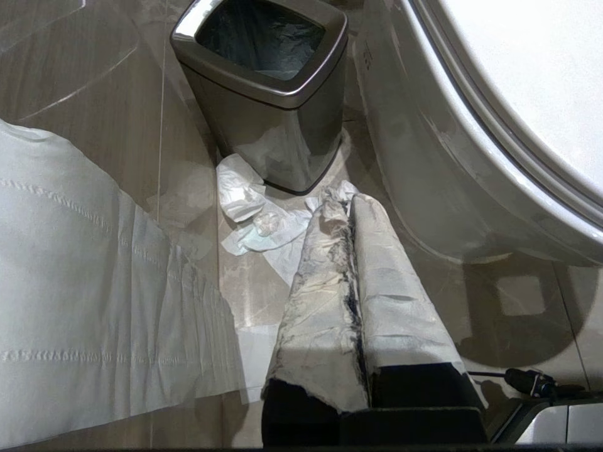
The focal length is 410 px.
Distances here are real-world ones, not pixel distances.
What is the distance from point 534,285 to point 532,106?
0.494 meters

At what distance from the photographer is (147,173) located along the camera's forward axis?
488mm

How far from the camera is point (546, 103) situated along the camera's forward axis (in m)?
0.321

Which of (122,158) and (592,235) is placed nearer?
(592,235)

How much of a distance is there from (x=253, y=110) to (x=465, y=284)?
1.536ft

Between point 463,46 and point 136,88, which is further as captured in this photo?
point 136,88

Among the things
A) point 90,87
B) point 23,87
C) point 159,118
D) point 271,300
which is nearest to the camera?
point 23,87

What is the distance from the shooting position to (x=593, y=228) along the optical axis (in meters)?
0.317

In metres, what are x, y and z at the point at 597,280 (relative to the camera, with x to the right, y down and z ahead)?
(0.528, 0.097, 0.710)

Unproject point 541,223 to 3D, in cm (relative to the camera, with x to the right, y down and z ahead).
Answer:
(20.9, -0.2, 34.8)

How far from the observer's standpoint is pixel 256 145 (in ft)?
2.254

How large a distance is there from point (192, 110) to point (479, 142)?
50.2cm

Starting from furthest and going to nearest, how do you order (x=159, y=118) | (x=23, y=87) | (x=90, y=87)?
1. (x=159, y=118)
2. (x=90, y=87)
3. (x=23, y=87)

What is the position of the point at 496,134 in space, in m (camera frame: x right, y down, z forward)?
(0.166, -0.078, 0.343)

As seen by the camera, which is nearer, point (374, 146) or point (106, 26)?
point (106, 26)

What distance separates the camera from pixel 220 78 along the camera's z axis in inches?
22.07

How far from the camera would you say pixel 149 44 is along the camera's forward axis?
0.534m

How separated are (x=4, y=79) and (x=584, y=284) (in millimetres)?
848

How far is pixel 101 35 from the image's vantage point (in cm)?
41.3

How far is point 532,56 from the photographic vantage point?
0.334m

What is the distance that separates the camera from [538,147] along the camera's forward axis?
0.317 meters

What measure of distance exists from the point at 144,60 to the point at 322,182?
402 millimetres

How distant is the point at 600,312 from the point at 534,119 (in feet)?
1.805
